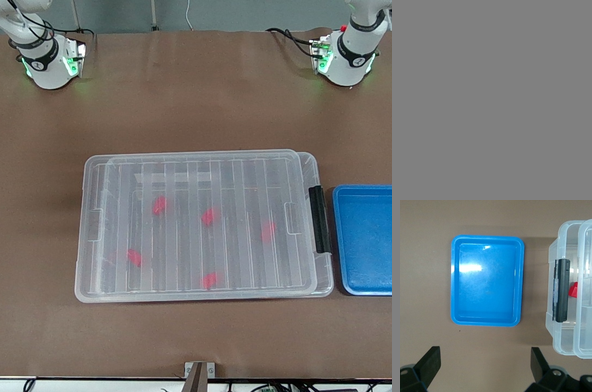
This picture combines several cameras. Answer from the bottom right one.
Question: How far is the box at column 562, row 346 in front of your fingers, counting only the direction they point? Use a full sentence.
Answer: Along where the gripper points, the separation between its tips and the box at column 562, row 346 is 12.1 inches.

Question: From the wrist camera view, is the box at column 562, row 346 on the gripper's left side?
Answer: no

